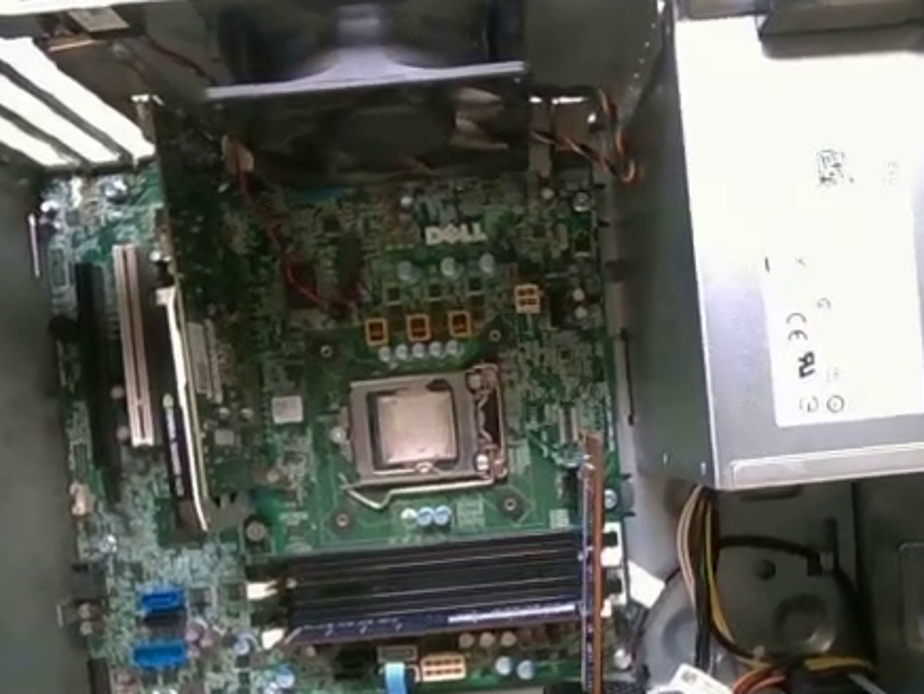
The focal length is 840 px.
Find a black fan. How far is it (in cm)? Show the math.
Pixel: (377, 83)
Opposite edges: (208, 95), (524, 71)
Size in pixels = √((524 − 208)² + (95 − 71)²) = 317 px
Physical size ≈ 8.6 cm
Distance = focal length × physical size ÷ size in pixels = 840 × 8.6 ÷ 317 = 22.8 cm
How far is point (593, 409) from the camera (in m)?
0.373
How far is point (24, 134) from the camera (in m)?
0.326
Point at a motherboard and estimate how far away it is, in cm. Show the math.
Pixel: (335, 394)
Opposite edges: (66, 422), (610, 386)
Size in pixels = √((610 − 66)² + (422 − 386)²) = 545 px
Physical size ≈ 24.3 cm
Distance = focal length × physical size ÷ size in pixels = 840 × 24.3 ÷ 545 = 37.5 cm
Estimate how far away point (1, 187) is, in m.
0.346
